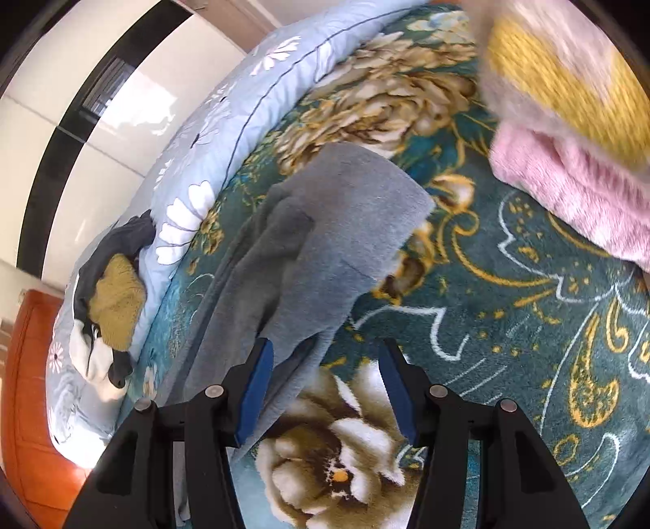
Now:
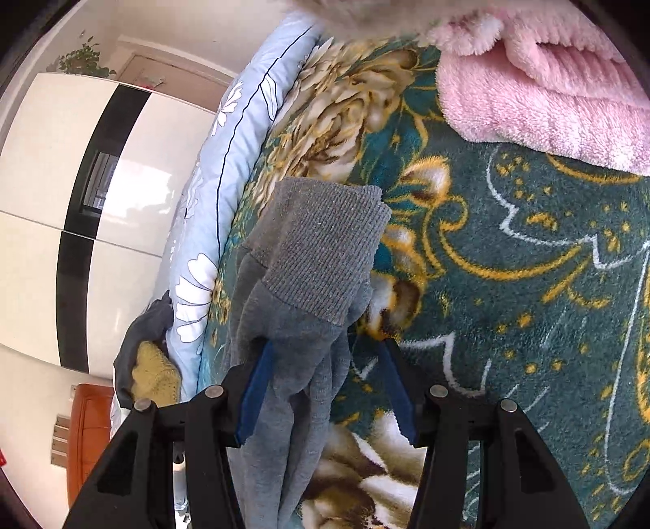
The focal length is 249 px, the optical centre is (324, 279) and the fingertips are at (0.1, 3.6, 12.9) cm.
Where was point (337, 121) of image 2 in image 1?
[387, 111]
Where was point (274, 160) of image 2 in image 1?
[309, 120]
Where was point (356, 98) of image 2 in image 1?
[410, 99]
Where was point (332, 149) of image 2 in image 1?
[375, 132]
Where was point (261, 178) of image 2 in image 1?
[290, 131]
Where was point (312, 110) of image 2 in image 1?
[362, 90]
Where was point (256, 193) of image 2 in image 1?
[279, 142]
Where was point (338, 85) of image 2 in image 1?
[395, 79]
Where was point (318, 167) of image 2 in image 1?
[357, 143]
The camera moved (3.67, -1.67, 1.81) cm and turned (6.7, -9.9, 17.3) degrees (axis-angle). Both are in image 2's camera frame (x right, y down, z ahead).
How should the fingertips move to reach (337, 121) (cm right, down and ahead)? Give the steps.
Match in image 1: (387, 111)
Lens distortion: noticeable, but triangulation still works here
Corrected for the turn = (387, 111) rotated by (-6.7, 9.9, -17.3) degrees = (380, 128)
Parallax in x = 380 − 337 = 43 px
Pixels from centre = 380 − 324 = 56 px
Depth = (focal length × move right − pixels from centre × move ahead) ÷ parallax = (249 × 3.67 − 56 × 1.81) ÷ 43 = (913.83 − 101.36) ÷ 43 = 812.47 ÷ 43 = 18.9 cm
Right of the camera ≈ 1.2 cm
Down from the camera ≈ -14.0 cm
From the fingertips = (right, down, depth) − fingertips = (1.2, -14.0, 18.9) − (0.1, 3.6, 12.9) = (1.1, -17.6, 6.0) cm
Would the fingertips close on that exact spot? no
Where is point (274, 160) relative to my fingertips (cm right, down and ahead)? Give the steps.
Match in image 1: (309, 120)
Lens distortion: too large to triangulate
Depth ≈ 28.7 cm
Right of the camera ≈ -6.3 cm
Down from the camera ≈ -15.0 cm
From the fingertips = (right, down, depth) − fingertips = (-6.3, -15.0, 28.7) − (0.1, 3.6, 12.9) = (-6.4, -18.6, 15.8) cm
Would the fingertips close on that exact spot? no
